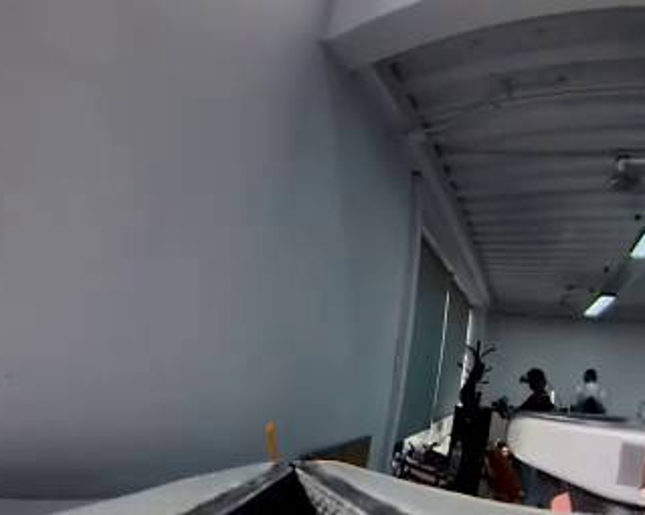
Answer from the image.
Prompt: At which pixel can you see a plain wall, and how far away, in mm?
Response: [94, 211], 529 millimetres

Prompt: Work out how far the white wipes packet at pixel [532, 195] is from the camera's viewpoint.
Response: I can't spot any white wipes packet.

